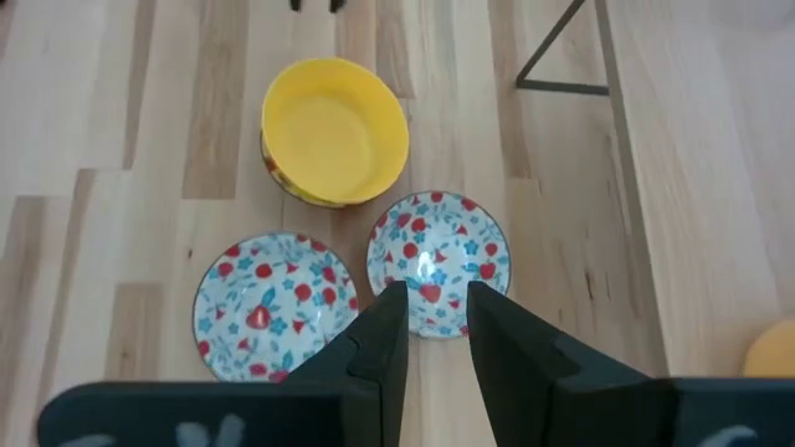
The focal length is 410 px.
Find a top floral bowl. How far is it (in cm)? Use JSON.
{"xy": [277, 303], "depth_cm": 34.3}
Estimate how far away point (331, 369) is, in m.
0.06
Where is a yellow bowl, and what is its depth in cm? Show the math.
Position in the image: (336, 128)
Endpoints: (335, 58), (335, 203)
Size in pixels = 203 - 58 = 145 px
Real size ~ 11.6 cm
Distance from the camera = focal length * real size / size in pixels = 410 * 11.6 / 145 = 32.8 cm
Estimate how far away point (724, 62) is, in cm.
30.4
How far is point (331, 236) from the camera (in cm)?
37.3
